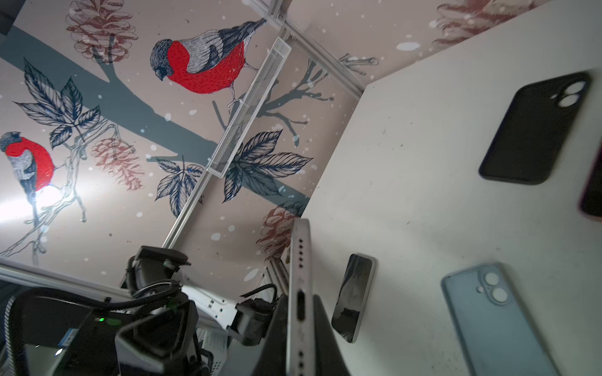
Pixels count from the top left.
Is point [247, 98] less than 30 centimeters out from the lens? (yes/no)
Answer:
no
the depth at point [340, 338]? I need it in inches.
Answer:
Roughly 16.2 inches from the viewpoint.
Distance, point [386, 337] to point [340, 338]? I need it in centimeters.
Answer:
About 10.6 centimeters, straight-line.
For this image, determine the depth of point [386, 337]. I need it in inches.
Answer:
That's 13.3 inches.
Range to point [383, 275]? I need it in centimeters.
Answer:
39.2 centimeters from the camera.
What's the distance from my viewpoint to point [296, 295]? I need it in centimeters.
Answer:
The camera is 7.5 centimeters from point [296, 295].
